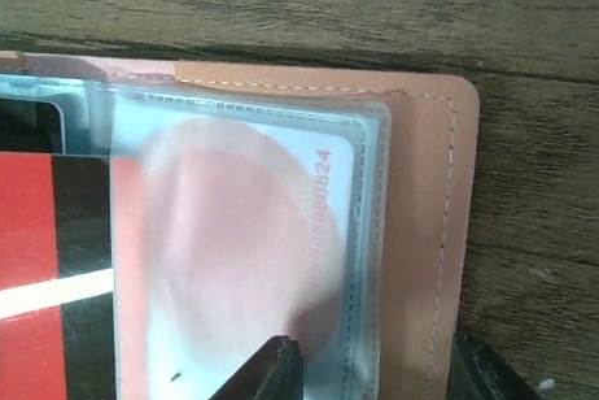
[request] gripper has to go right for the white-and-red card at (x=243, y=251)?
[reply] no
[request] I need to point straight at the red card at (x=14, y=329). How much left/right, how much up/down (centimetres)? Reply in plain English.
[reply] 7.3 cm to the left and 0.3 cm up should do it.
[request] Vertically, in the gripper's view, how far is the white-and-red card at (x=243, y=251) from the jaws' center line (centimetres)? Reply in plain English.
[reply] Estimate: 1.9 cm up.
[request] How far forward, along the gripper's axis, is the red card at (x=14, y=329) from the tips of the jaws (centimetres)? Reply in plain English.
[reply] Approximately 0.6 cm.
